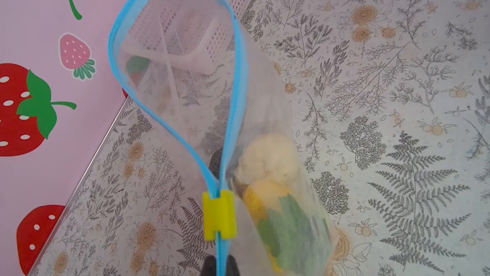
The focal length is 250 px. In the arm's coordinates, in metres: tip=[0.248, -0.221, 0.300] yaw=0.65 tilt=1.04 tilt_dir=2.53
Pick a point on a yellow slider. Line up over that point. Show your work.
Yellow slider: pixel (219, 214)
Going straight down, the gripper lands at: (323, 269)
Error right in the image ≈ 0.012 m (measured parallel to the ground, though from here the point appears left of the landing spot)
Error up in the image ≈ 0.014 m
Image right, in the arm's axes = (cos(yaw), sin(yaw)) = (cos(0.65), sin(0.65)) = (0.796, 0.605)
Image up, in the arm's axes = (-sin(yaw), cos(yaw)) = (-0.605, 0.796)
Move = error right × image right + error up × image up = 0.012 × (0.796, 0.605) + 0.014 × (-0.605, 0.796) = (0.001, 0.018) m
New position = tip + move = (0.248, -0.221) + (0.001, 0.018) = (0.249, -0.203) m
Distance to move = √(0.001² + 0.018²) = 0.018 m
Already lined up (within 0.02 m)? 0.018 < 0.02, so yes
